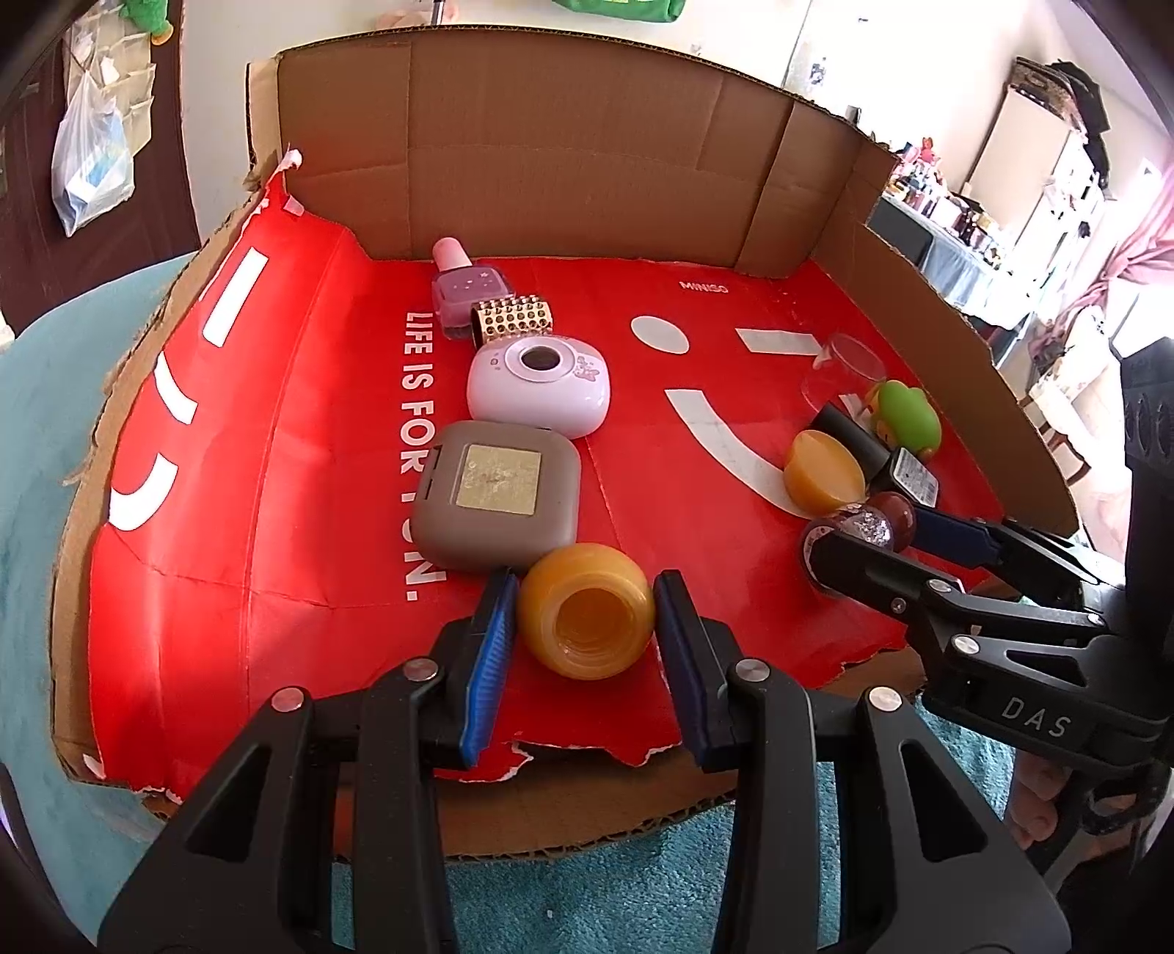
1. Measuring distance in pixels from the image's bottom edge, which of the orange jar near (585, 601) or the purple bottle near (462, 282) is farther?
the purple bottle
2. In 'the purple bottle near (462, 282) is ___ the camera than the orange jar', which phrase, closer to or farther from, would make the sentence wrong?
closer to
